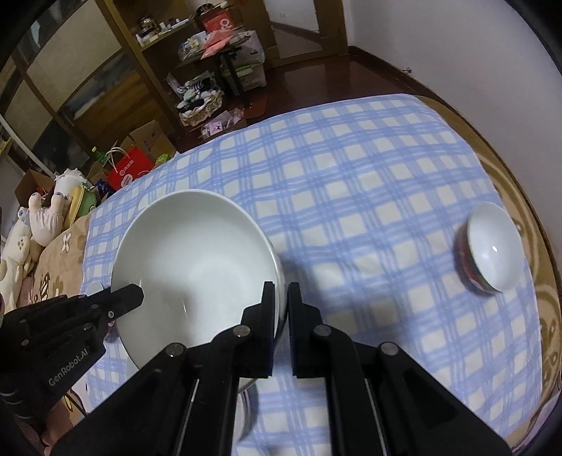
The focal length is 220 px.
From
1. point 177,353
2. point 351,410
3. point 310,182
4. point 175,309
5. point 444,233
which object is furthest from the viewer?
point 310,182

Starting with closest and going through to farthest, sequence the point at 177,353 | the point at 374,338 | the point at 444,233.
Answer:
the point at 177,353
the point at 374,338
the point at 444,233

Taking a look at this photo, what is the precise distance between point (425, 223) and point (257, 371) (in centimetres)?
26.2

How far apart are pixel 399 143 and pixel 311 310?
31.9 cm

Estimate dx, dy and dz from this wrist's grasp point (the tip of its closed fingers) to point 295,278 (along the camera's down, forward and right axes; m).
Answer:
(0.014, 0.111, 0.016)

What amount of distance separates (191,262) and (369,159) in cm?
27.5

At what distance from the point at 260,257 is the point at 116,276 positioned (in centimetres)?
11.8

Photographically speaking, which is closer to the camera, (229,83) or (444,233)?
(444,233)

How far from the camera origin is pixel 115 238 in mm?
372

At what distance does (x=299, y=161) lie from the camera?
1.052 feet

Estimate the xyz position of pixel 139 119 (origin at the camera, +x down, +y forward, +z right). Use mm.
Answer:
(-724, 1022, -898)

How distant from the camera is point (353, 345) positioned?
0.066m

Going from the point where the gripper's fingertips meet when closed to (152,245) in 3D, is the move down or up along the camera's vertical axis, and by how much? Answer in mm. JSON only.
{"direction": "up", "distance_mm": 26}

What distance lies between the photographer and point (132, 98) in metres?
0.891

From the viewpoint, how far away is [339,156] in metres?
0.307

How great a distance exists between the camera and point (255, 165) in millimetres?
340

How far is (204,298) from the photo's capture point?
166 mm

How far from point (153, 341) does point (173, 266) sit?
66 millimetres

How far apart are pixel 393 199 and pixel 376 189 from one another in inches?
1.11

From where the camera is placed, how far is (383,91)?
1121mm

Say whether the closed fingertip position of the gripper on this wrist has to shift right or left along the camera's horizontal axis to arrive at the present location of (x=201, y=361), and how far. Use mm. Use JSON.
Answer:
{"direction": "left", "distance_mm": 30}

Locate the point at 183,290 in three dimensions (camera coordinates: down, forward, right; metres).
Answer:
(0.049, 0.167, -0.083)

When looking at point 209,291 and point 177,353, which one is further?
point 209,291

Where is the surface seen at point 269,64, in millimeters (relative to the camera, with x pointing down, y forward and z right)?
(-1446, 1436, -88)

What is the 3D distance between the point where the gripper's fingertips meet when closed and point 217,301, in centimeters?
6.6

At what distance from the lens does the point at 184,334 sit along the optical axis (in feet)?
0.505

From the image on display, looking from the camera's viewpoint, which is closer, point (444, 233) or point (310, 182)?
point (444, 233)
